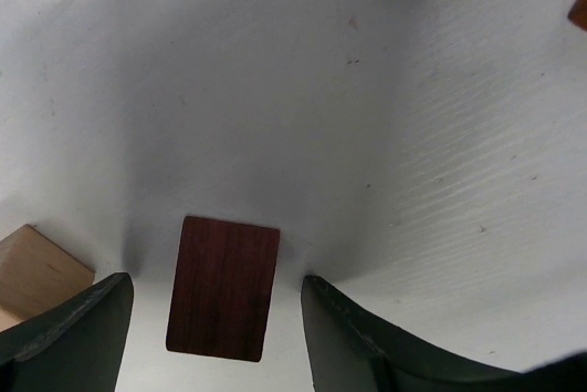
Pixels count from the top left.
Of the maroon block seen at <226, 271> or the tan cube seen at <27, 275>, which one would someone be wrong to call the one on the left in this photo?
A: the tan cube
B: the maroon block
B

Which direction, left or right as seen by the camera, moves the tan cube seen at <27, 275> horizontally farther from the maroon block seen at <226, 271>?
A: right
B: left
B

